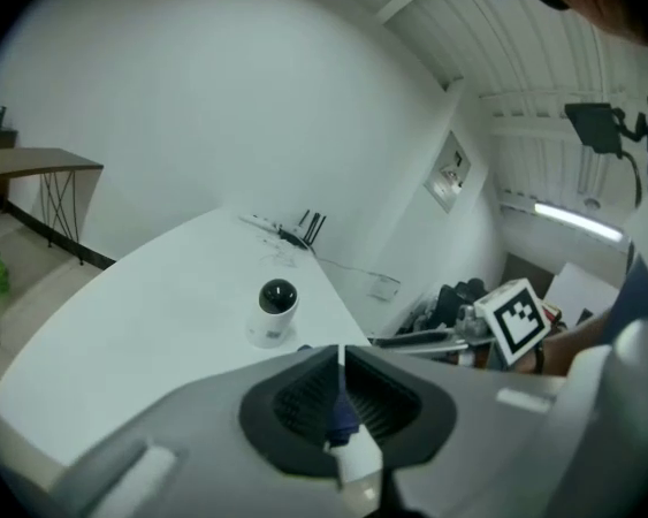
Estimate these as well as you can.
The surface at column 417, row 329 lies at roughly 67 in from the camera.
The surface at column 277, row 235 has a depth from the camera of 39 in.
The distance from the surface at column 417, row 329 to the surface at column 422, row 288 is 20 in.
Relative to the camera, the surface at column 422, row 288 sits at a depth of 63 in.
